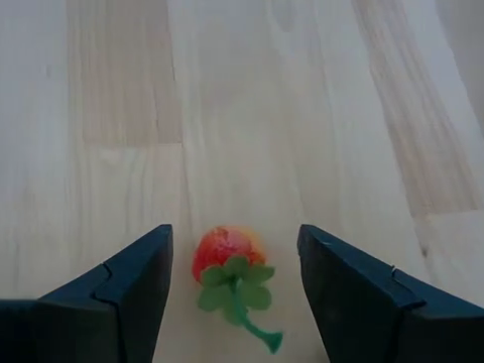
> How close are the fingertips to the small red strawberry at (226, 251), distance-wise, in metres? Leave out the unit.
0.006
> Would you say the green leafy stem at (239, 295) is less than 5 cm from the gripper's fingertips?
Yes.
